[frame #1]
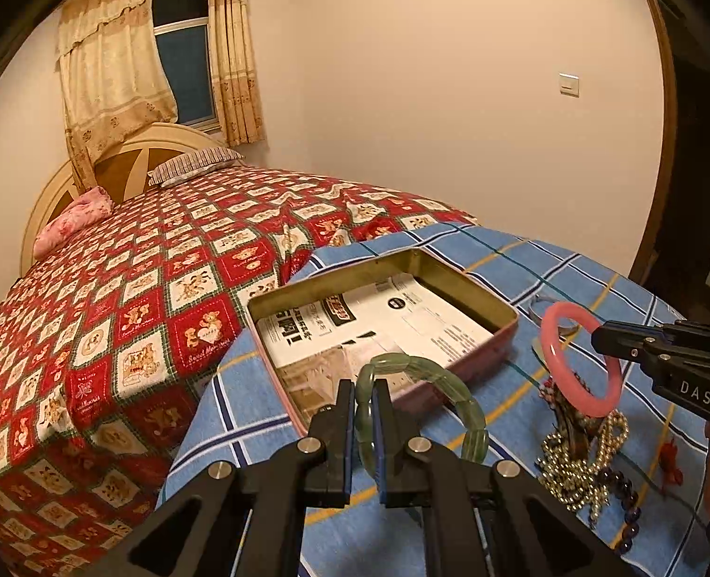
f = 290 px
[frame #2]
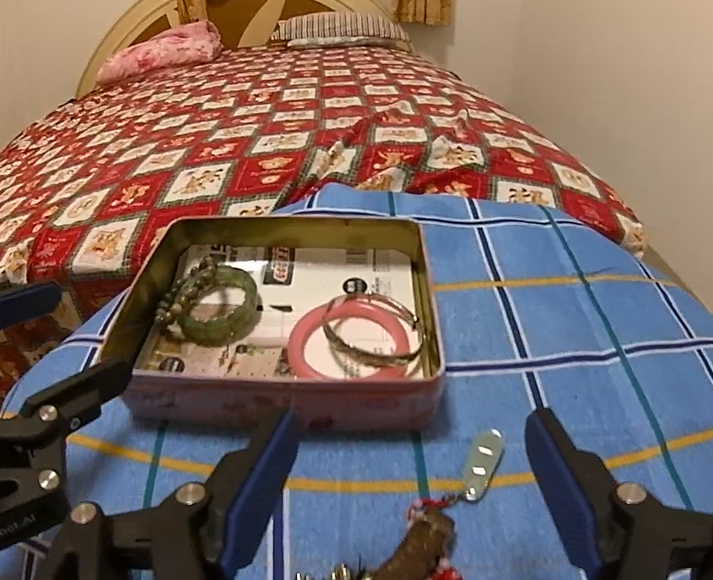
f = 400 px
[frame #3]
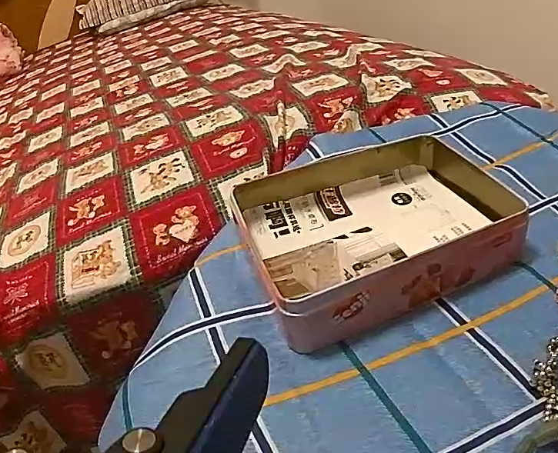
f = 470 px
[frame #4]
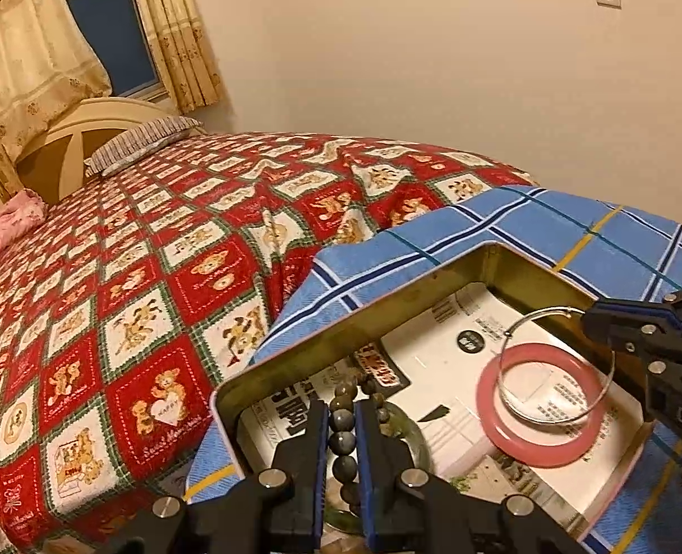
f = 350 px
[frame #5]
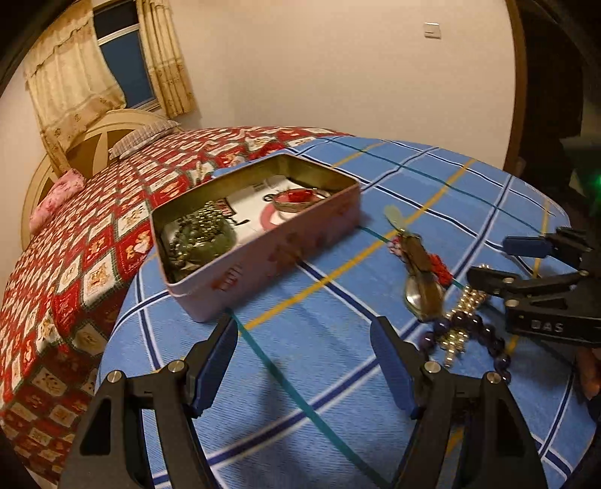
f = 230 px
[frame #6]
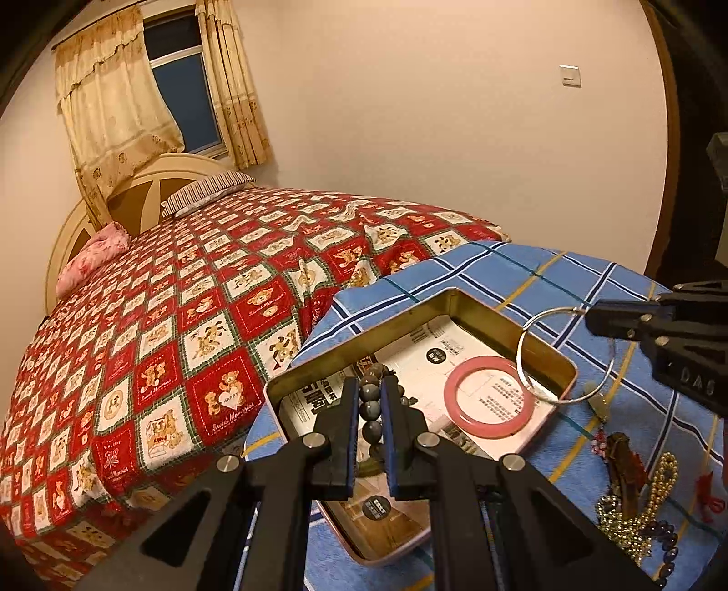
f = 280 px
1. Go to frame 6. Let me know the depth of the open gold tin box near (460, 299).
Around 10.4 inches.
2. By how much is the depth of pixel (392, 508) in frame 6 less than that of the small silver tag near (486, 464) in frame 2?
1.5 inches.
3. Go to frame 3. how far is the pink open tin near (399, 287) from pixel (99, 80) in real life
Around 41.5 inches.
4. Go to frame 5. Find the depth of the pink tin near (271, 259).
Around 7.3 inches.
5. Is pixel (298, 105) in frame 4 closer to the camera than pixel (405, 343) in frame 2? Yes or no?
No.
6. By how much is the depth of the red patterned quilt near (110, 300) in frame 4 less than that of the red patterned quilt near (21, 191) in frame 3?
12.1 inches.
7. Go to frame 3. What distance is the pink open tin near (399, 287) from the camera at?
Around 11.8 inches.
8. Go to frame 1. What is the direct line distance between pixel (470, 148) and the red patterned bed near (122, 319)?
Around 59.7 inches.
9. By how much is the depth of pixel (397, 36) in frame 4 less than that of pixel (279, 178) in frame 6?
30.9 inches.
